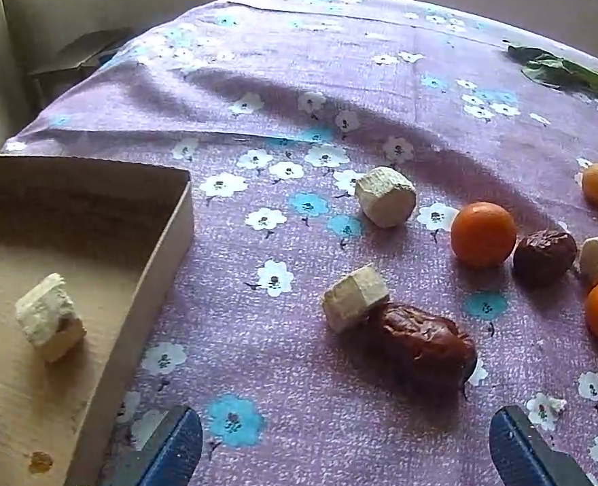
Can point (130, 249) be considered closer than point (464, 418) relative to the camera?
No

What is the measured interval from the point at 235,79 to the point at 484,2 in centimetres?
106.6

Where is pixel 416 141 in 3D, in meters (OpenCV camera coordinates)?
(0.075, -0.068, 0.261)

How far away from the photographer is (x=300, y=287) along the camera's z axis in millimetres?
200

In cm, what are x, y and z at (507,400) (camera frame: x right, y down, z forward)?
(8.9, 6.6, 15.4)

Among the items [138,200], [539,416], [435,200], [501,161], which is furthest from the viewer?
[501,161]

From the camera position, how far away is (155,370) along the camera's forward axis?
0.553ft

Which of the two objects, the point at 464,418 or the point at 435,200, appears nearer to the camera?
the point at 464,418

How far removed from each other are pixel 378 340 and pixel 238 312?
0.067 metres

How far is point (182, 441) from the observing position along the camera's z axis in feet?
0.321

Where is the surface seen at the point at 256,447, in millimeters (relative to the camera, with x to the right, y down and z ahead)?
(-18, 78, 147)

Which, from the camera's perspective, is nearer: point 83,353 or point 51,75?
point 83,353

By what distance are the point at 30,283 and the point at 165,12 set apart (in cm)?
146.1

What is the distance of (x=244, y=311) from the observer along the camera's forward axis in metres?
0.191

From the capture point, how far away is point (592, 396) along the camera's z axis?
15.4 centimetres

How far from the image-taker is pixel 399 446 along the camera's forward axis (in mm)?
145

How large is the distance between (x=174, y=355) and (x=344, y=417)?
0.257 feet

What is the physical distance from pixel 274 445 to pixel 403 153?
197 millimetres

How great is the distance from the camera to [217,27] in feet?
1.484

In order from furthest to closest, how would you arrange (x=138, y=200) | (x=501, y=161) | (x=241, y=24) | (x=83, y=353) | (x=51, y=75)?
(x=51, y=75), (x=241, y=24), (x=501, y=161), (x=138, y=200), (x=83, y=353)

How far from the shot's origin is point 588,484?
0.061 m

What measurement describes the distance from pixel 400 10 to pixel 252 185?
455 millimetres

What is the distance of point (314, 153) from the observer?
273 mm
